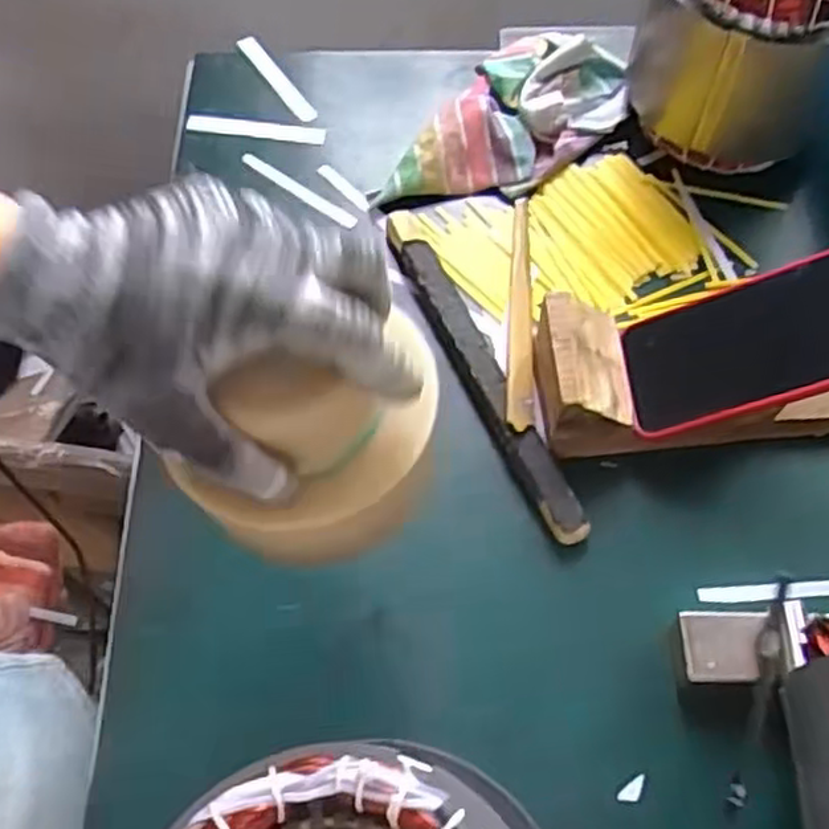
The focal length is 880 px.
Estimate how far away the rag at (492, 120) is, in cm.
66.7
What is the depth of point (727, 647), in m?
0.473
